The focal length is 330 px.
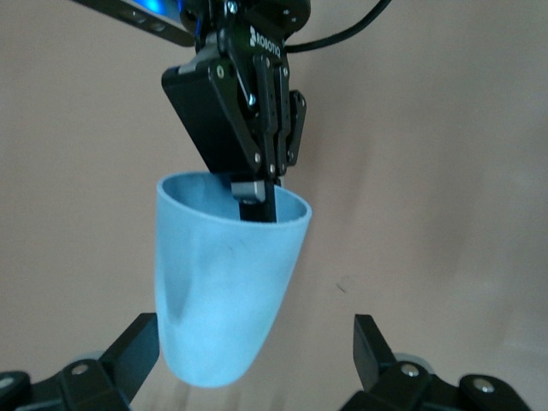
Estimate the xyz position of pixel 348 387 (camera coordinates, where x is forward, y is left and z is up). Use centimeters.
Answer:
(54.8, -11.9, -29.7)

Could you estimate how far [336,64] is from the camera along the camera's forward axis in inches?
19.30

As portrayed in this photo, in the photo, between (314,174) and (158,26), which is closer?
(158,26)

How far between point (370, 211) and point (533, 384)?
0.402 metres

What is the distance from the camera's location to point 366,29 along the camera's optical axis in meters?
0.485

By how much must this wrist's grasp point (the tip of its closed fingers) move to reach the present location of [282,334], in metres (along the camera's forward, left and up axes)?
(0.373, -0.021, -0.141)

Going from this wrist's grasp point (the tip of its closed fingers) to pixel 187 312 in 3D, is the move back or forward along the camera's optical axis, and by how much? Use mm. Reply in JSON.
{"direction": "forward", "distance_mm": 20}

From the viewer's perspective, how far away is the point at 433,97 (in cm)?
49.5

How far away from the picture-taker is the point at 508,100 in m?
0.496

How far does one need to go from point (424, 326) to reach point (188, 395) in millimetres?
405

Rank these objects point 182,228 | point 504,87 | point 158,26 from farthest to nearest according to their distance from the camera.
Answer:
point 504,87 > point 158,26 > point 182,228

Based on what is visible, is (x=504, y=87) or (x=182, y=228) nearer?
(x=182, y=228)

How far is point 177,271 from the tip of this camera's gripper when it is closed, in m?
0.054

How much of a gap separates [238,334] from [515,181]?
517mm

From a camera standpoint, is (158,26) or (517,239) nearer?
(158,26)

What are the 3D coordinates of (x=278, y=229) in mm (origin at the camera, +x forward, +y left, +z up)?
(173, -1, -11)

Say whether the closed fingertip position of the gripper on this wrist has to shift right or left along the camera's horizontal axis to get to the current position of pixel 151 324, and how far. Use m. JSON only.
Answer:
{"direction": "left", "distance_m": 0.044}

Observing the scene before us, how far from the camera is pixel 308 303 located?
53.2 cm

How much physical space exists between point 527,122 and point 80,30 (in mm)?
683

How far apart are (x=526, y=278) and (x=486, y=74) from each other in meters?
0.325

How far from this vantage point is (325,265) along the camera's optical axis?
1.721 feet

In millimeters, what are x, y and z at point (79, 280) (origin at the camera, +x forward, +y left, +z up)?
(527, 316, -114)

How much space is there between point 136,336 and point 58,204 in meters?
0.483

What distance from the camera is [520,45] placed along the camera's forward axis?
1.597ft

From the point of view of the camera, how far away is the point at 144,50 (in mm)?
486

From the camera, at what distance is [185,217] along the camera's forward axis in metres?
0.165

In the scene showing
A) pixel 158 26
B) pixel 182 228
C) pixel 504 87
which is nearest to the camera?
pixel 182 228
